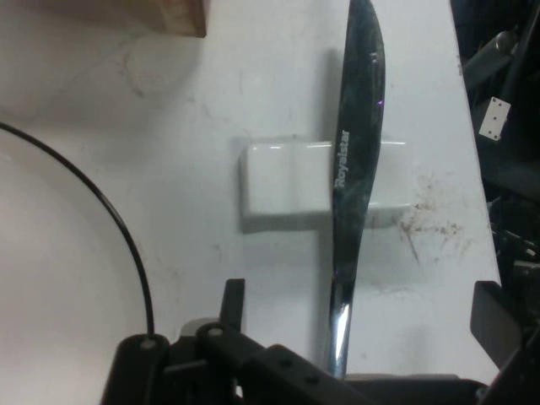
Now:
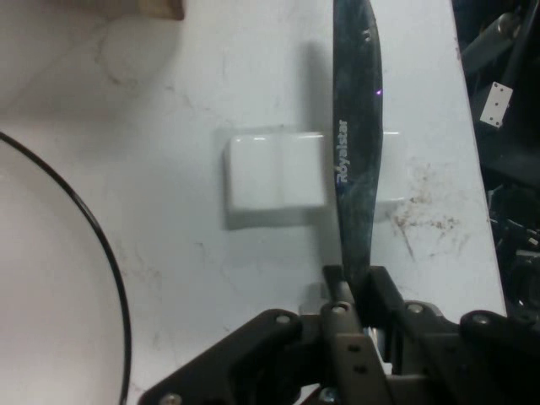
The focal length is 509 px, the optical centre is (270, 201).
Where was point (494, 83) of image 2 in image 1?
[493, 98]
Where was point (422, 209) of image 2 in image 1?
[427, 215]
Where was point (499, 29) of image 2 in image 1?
[497, 47]
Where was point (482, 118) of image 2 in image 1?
[481, 132]
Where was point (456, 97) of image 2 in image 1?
[459, 110]
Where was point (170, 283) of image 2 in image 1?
[188, 283]
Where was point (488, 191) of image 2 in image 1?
[487, 201]
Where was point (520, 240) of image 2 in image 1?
[517, 250]
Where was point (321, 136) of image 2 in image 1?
[330, 145]
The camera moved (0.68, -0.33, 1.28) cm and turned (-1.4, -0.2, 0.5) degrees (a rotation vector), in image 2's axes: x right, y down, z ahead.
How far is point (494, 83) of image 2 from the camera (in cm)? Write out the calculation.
Same point in image 1: (493, 98)
Lens distortion: small
With the camera's turn undone = (493, 98) rotated by (1.4, 0.2, -0.5) degrees = (495, 83)
Parallax in x = 495 − 494 = 1 px, too small to triangulate
Depth ≈ 47.8 cm
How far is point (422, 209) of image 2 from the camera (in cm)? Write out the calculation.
Same point in image 1: (427, 215)
Lens distortion: small
With the camera's turn undone = (427, 215) rotated by (1.4, 0.2, -0.5) degrees = (429, 201)
Parallax in y = 201 − 209 = -8 px, too small to triangulate
Depth ≈ 21.9 cm
